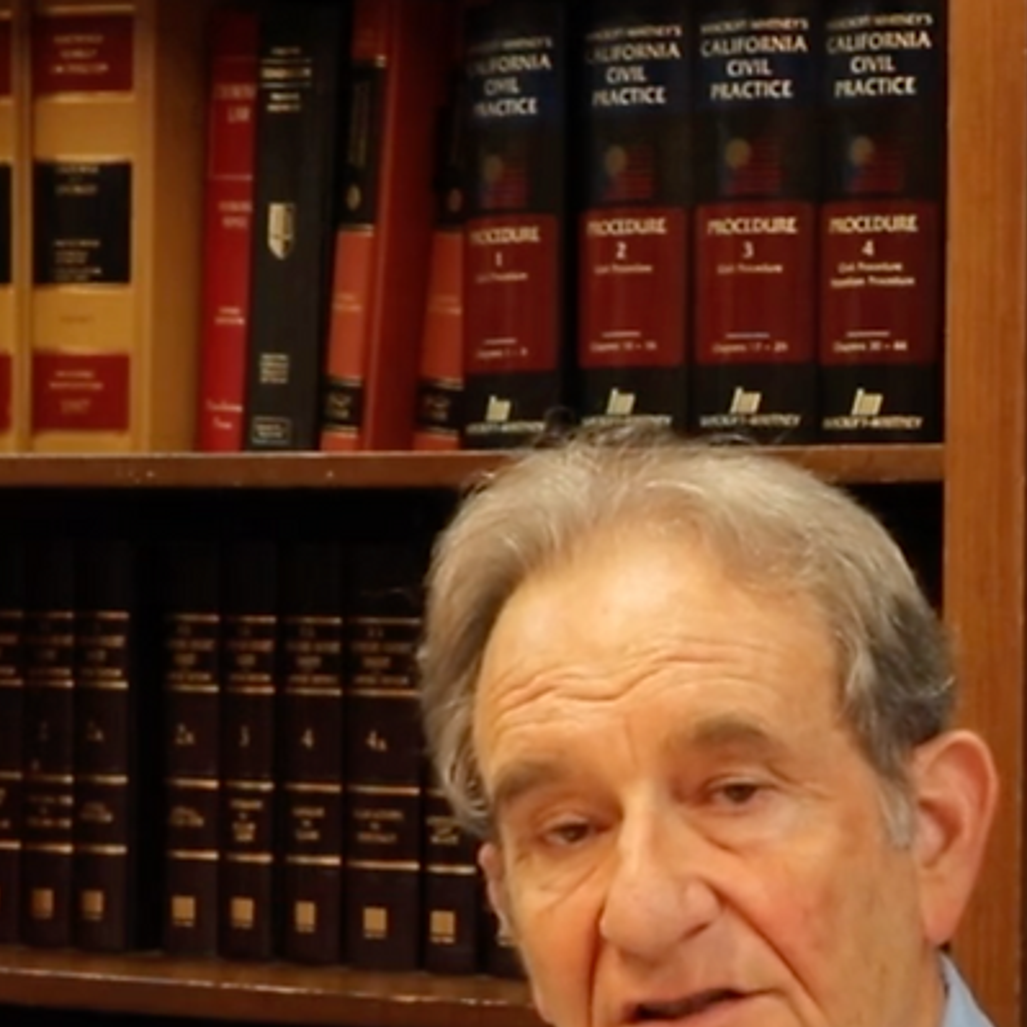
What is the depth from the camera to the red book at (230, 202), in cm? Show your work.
Edge pixels: (235, 5), (221, 453)
Physical span parallel to the image plane ≈ 33.2 cm
Span in the image = √((235 − 221)² + (453 − 5)²) = 448 px
Focal length ≈ 3260 px
Distance from the camera = focal length × physical span / span in the image = 3260 × 33.2 / 448 = 241.6 cm
